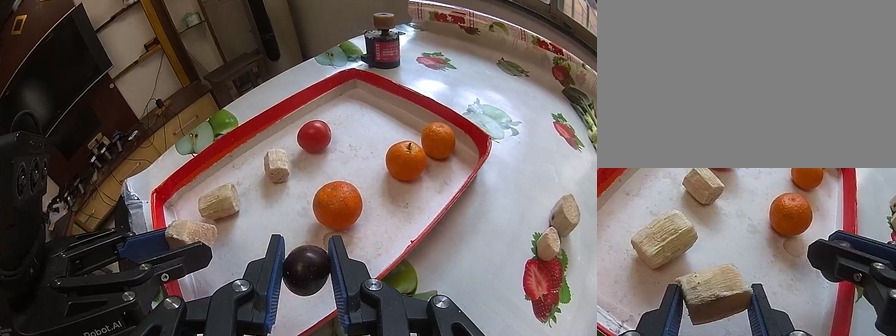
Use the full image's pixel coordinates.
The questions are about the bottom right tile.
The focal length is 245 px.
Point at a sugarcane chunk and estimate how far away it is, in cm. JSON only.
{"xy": [714, 299], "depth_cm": 10.3}
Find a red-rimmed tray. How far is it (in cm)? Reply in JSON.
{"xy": [847, 190], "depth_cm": 24.7}
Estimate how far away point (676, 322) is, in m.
0.098
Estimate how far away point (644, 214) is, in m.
0.183
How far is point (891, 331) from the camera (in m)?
0.074
